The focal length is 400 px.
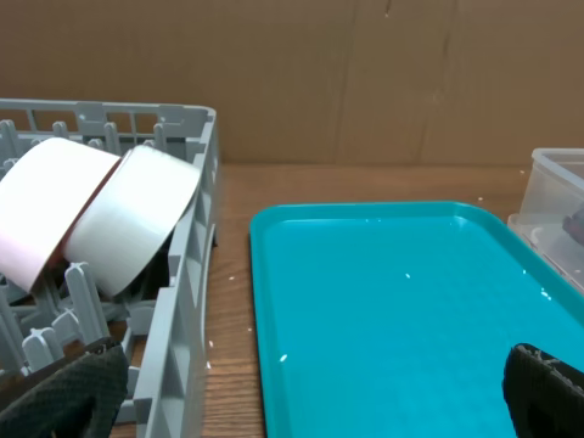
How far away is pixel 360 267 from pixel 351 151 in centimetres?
28.5

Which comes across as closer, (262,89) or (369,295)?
(369,295)

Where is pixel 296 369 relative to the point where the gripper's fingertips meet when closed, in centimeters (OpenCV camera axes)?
(-0.2, 7.4, 19.0)

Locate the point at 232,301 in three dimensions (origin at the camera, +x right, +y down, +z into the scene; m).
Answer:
(-0.051, 0.071, 0.347)

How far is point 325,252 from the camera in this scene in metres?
0.41

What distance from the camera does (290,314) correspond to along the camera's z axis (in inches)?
13.03

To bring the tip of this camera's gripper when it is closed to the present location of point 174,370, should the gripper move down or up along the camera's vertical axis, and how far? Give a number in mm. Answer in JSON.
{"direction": "down", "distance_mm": 39}

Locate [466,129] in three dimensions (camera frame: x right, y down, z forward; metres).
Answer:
(0.286, -0.147, 0.629)

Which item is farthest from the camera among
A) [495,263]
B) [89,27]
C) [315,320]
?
[89,27]

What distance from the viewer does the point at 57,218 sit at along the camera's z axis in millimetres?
260

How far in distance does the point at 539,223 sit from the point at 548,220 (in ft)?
0.04

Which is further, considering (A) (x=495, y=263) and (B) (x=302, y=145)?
(B) (x=302, y=145)

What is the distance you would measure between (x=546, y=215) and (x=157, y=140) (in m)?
0.45

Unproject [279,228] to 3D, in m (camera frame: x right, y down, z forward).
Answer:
(-0.014, 0.010, 0.441)

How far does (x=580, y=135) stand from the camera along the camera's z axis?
2.160 ft

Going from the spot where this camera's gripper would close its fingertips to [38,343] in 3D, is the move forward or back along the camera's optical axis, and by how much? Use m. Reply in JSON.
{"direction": "forward", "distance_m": 0.113}

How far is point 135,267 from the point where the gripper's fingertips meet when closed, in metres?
0.20

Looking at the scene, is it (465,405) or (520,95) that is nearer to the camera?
(465,405)

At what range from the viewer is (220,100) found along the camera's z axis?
566 millimetres

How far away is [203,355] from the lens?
0.28 m

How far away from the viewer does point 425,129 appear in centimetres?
62.1

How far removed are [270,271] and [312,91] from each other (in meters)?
0.31

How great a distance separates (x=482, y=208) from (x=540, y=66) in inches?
10.49

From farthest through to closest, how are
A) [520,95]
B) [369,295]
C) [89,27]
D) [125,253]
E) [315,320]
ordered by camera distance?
[520,95]
[89,27]
[369,295]
[315,320]
[125,253]

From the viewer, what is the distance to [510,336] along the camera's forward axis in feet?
1.05

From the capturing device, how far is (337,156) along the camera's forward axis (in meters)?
0.63

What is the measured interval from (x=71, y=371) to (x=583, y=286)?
1.476 ft
